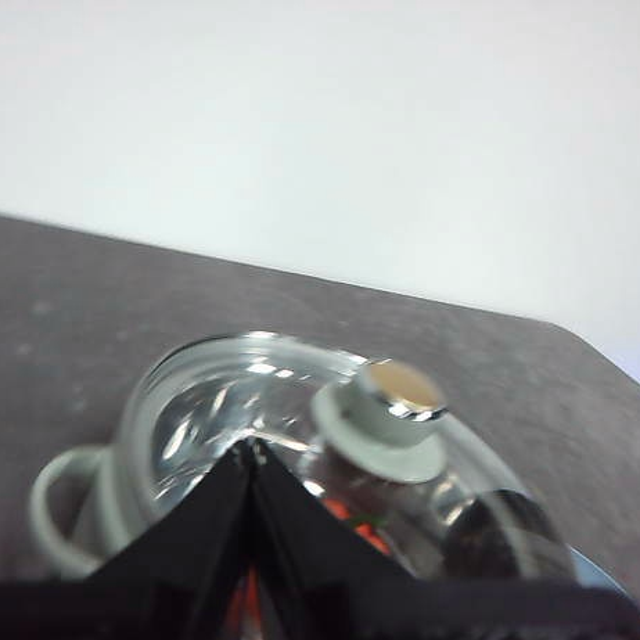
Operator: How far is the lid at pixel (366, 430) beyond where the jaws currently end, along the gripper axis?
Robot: 0.145 m more.
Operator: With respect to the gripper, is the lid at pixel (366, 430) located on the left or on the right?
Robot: Hmm, right.
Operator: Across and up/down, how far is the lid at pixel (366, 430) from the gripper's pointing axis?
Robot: It's 0.055 m to the right and 0.074 m down in the gripper's frame.
